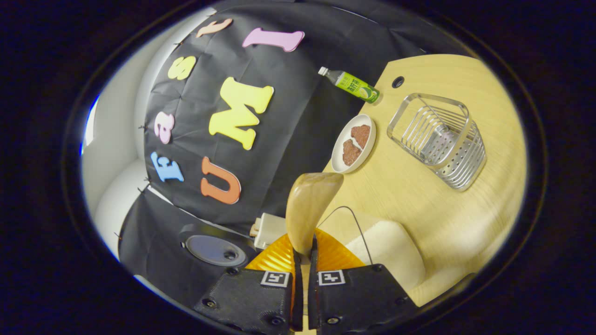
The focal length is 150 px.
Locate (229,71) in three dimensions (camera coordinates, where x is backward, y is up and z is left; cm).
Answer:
(-52.9, 55.8, 34.7)

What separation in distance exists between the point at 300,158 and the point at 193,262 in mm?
1089

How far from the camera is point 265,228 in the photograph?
21.58 inches

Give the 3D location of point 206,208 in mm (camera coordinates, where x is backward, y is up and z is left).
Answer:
(-877, -304, 644)

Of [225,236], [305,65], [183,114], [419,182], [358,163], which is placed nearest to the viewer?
[419,182]

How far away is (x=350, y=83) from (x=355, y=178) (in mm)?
314

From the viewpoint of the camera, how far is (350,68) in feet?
1.61

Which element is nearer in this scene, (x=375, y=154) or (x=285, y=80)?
(x=375, y=154)

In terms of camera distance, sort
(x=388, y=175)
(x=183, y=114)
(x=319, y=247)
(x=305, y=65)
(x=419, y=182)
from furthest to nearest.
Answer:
(x=183, y=114), (x=305, y=65), (x=388, y=175), (x=419, y=182), (x=319, y=247)

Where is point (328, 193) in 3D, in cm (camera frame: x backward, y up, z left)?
(-8.8, -1.6, -1.7)

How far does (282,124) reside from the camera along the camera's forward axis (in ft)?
2.12

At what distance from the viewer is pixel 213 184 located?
2.658 ft

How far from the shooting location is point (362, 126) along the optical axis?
406 millimetres

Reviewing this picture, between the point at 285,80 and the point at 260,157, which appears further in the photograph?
the point at 260,157

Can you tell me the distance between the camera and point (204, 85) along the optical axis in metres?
0.56

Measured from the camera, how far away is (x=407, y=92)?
0.851ft

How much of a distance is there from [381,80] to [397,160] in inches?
15.58

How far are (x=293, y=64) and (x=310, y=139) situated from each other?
0.41 m

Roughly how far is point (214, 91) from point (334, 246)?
2.819ft

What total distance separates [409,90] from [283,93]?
0.50m

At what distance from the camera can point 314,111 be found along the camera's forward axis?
603 mm

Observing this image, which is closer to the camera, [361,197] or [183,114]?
[361,197]

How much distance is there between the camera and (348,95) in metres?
0.56
